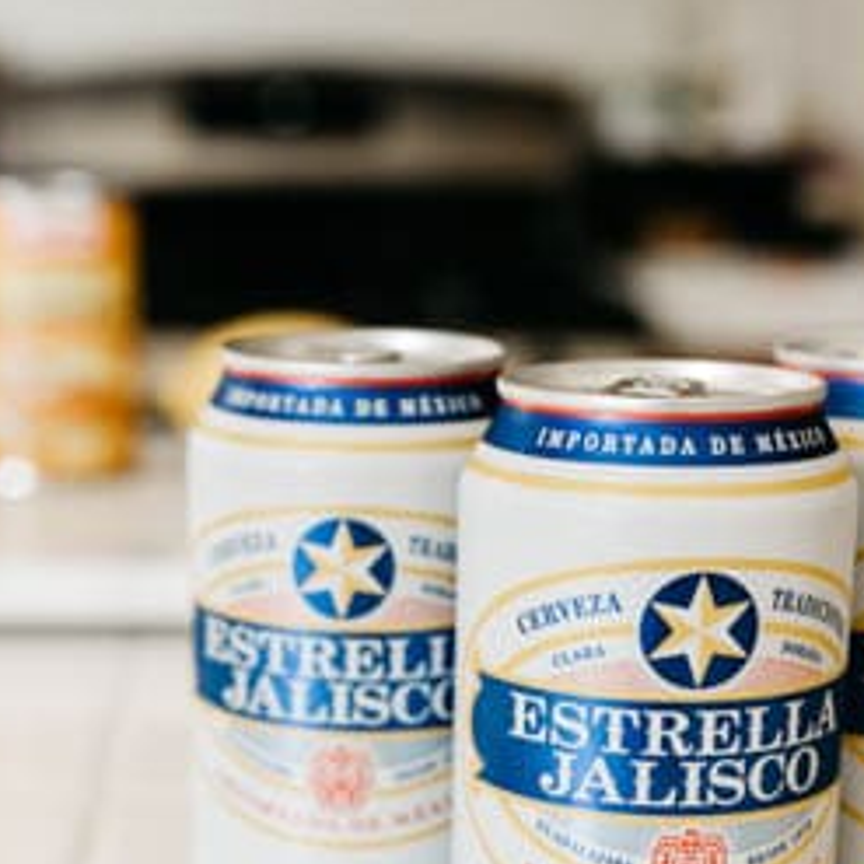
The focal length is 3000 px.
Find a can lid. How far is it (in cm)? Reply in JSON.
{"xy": [662, 386], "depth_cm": 55.8}
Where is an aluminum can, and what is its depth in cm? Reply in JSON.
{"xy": [648, 732], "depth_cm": 53.8}
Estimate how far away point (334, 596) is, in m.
0.589
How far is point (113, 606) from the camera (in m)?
0.947
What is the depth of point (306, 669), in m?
0.597
